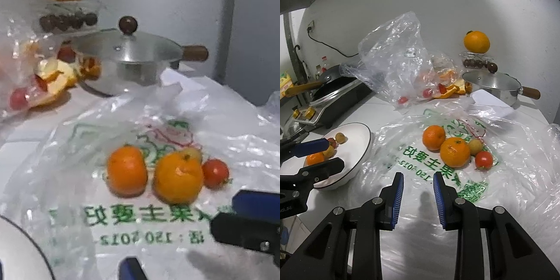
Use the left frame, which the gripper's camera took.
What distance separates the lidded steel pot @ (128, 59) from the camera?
39.9 centimeters.
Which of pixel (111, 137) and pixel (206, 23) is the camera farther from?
Pixel (206, 23).
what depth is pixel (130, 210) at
24.6 centimeters.
